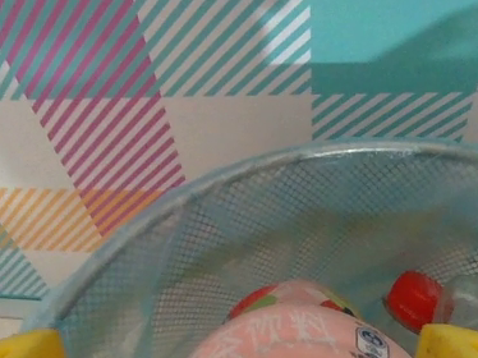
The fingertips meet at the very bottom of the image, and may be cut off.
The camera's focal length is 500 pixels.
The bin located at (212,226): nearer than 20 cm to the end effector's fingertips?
yes
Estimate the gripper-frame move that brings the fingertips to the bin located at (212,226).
1.1 cm to the left, then 5.4 cm down, then 12.6 cm forward
